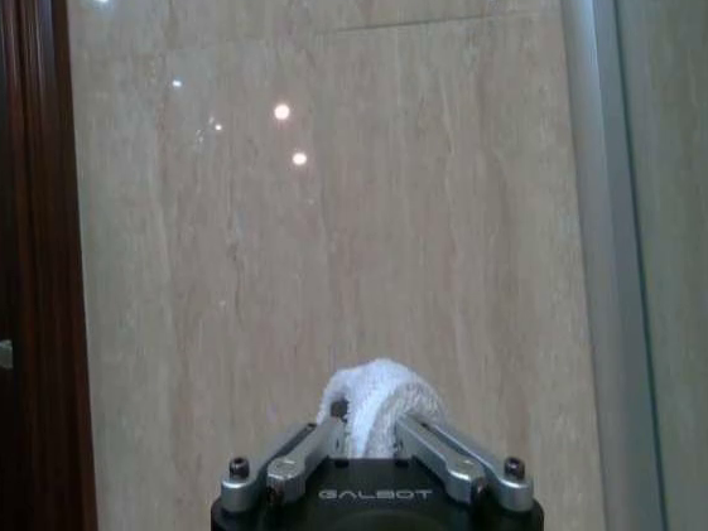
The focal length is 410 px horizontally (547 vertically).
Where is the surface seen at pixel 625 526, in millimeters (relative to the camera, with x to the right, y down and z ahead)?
(246, 178, 371)

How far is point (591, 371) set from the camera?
39.3 cm

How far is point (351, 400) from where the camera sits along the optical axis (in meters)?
0.17

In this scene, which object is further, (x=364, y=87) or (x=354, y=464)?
(x=364, y=87)

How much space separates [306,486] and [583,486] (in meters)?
0.36

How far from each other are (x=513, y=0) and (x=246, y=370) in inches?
15.05

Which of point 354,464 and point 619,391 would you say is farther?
point 619,391

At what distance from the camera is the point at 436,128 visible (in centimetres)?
40.4

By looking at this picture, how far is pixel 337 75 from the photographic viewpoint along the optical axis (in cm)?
40.9

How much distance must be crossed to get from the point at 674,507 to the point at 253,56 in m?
0.49

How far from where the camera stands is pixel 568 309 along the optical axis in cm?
39.6

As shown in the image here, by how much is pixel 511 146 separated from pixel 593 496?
0.860ft

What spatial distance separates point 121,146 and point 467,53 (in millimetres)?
351

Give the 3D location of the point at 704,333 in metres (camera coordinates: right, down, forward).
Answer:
(0.310, 0.045, 0.367)

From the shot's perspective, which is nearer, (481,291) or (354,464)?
(354,464)

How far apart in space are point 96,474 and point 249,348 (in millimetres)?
173

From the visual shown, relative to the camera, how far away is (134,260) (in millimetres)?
392

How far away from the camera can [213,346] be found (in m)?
0.39

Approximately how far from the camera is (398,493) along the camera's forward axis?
0.12 m

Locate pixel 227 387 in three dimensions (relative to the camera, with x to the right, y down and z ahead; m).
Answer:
(-0.121, 0.088, 0.386)

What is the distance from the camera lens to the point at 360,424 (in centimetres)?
16.2
